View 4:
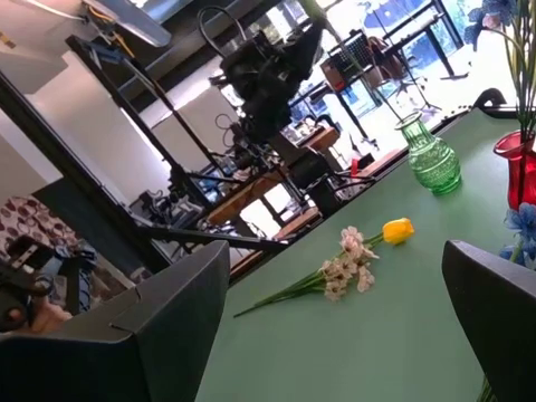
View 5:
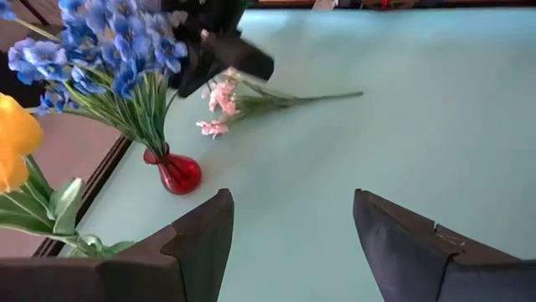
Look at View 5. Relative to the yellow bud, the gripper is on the right.
